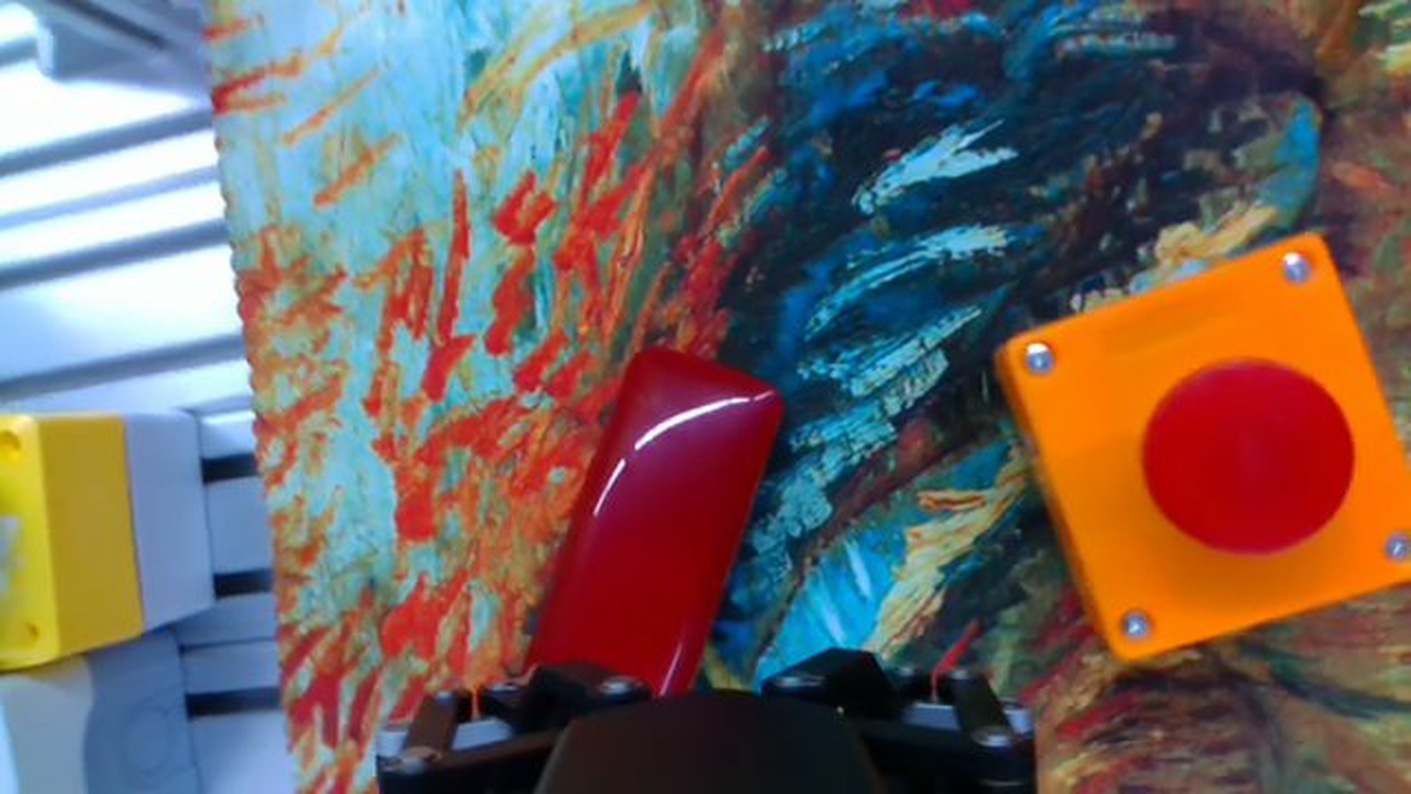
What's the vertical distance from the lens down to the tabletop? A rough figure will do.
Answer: Roughly 30 centimetres
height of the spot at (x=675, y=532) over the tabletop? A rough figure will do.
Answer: Roughly 3 centimetres
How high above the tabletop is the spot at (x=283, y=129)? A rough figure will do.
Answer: Roughly 0 centimetres
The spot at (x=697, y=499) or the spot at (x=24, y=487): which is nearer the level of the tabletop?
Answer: The spot at (x=697, y=499)
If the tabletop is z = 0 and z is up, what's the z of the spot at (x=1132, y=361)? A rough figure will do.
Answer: Roughly 6 centimetres
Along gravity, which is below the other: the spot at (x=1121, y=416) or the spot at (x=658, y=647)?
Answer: The spot at (x=658, y=647)
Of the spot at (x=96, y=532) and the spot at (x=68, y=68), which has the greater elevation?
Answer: The spot at (x=96, y=532)
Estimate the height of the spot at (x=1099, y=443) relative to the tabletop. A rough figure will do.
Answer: Roughly 6 centimetres
